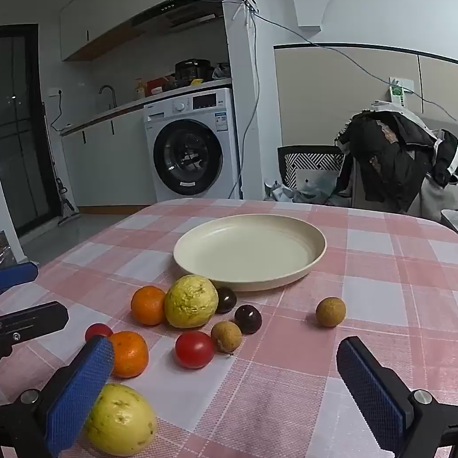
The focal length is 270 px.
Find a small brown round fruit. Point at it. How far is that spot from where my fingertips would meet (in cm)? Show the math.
Where the fingertips would meet: at (227, 338), depth: about 12.9 cm
Small brown round fruit: at (226, 336), depth: about 20.4 cm
Ahead = object depth - fingertip depth = 20.4 - 12.9 = 7.5 cm
Right of the fingertips: about 0.0 cm
Down from the fingertips: about 1.9 cm
Straight-line distance = sqrt(ahead^2 + right^2 + down^2) = sqrt(7.5^2 + 0.0^2 + 1.9^2) = 7.7 cm
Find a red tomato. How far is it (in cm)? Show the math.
Pixel: (194, 349)
Edge pixels: (173, 348), (215, 351)
Apparent size = sqrt((215 - 173)^2 + (351 - 348)^2) = 42 px
True size: about 3.2 cm
Distance from the camera = focal length * true size / apparent size = 270 * 3.2 / 42 = 20.6 cm
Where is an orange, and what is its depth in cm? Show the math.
Pixel: (148, 305)
Edge pixels: (147, 285), (147, 326)
Apparent size = 326 - 285 = 41 px
True size: about 3.8 cm
Distance from the camera = focal length * true size / apparent size = 270 * 3.8 / 41 = 25.0 cm
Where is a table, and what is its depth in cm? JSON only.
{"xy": [411, 313], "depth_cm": 21.7}
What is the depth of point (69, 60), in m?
1.728
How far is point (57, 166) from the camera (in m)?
2.076
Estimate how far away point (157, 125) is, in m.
1.533
